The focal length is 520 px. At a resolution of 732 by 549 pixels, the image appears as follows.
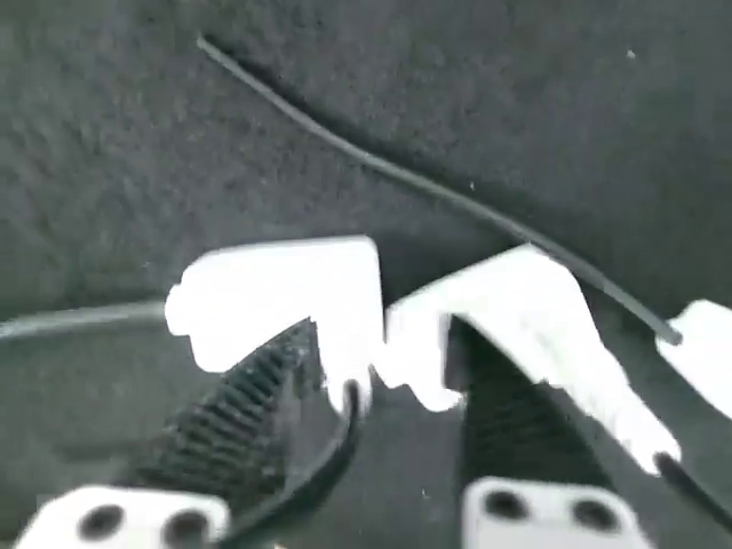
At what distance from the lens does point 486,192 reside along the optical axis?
0.426 feet

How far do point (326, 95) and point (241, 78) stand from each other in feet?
0.064

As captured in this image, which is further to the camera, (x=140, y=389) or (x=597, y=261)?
(x=140, y=389)

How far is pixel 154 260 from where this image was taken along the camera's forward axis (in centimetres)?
14.6

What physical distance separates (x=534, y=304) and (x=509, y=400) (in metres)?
0.034

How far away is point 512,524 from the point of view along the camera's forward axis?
0.073 m

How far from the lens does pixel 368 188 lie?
131 millimetres

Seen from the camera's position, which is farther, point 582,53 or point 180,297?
point 180,297

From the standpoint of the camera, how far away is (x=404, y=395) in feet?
0.542

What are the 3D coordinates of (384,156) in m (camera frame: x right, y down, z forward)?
(0.006, -0.027, 0.127)

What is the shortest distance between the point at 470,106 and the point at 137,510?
0.102 m

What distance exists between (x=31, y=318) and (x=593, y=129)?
0.165 metres

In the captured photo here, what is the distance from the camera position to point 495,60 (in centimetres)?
11.5

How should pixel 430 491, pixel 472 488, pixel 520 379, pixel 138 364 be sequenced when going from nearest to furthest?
pixel 472 488
pixel 520 379
pixel 138 364
pixel 430 491

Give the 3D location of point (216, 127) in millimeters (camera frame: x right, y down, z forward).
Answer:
(-34, -34, 126)

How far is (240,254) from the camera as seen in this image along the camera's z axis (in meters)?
0.141

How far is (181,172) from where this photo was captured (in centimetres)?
13.2

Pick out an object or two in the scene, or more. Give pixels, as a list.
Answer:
- thin black cord (458, 200)
